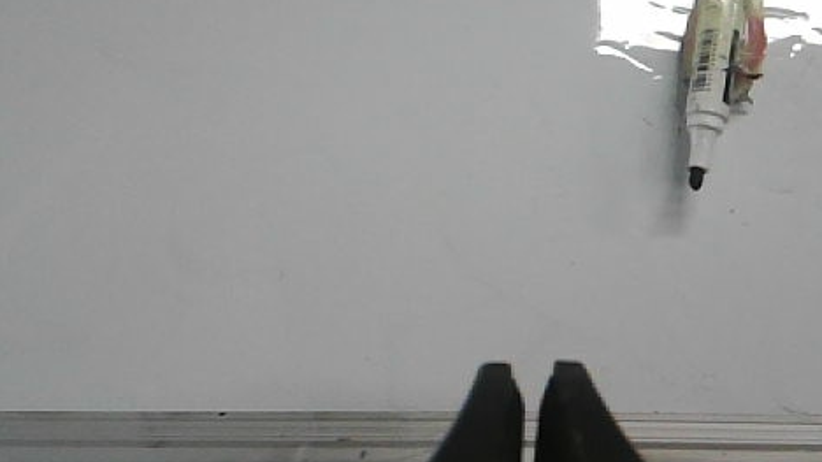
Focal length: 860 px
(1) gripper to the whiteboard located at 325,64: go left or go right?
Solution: left
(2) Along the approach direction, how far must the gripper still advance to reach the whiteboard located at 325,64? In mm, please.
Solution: 223
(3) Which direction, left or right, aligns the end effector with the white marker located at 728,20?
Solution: right
